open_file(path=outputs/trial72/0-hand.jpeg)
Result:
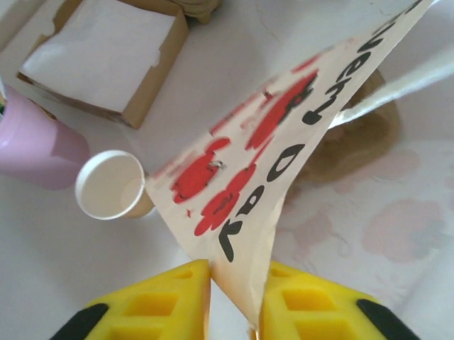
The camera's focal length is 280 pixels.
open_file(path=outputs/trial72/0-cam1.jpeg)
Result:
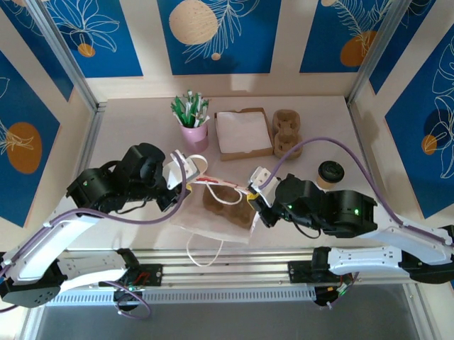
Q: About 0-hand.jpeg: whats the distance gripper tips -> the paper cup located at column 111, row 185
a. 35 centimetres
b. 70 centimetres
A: a.
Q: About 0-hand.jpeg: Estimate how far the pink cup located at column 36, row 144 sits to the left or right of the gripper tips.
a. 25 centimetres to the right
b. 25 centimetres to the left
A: b.
